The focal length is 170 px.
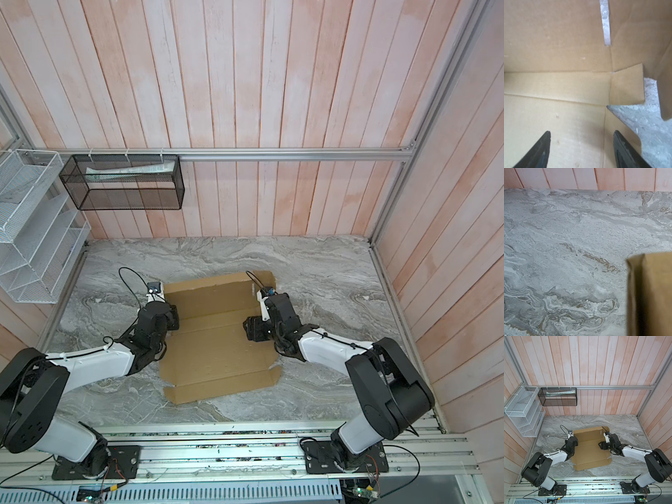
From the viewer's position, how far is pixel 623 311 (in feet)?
0.72

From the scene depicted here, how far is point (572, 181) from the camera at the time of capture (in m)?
0.47

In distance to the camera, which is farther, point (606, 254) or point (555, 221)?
point (555, 221)

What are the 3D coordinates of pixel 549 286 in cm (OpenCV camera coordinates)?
(-5.1, 4.8, 27.9)

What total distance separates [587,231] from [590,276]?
10.4 centimetres

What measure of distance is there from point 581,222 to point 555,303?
0.554 ft

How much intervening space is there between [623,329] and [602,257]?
122 mm

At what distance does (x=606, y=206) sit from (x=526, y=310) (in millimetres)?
244

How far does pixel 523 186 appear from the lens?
20.59 inches

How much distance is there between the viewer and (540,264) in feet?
1.03

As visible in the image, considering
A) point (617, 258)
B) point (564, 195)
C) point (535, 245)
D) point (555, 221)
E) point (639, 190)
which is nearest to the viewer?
point (617, 258)

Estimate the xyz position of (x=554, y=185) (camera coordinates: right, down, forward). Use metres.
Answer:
(-0.070, -0.146, 0.491)

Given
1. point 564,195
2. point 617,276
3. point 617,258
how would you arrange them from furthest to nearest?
1. point 564,195
2. point 617,258
3. point 617,276

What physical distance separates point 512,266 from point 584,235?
120mm

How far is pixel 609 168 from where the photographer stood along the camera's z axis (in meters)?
0.42

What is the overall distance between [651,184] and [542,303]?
1.094 feet

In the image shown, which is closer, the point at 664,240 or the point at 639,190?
the point at 664,240

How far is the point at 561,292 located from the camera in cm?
26.7

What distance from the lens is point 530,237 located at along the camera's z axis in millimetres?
371

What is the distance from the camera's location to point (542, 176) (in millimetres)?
488

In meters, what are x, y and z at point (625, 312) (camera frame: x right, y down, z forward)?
(0.047, 0.073, 0.217)

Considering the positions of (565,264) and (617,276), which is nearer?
(617,276)

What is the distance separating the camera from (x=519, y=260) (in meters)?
0.33
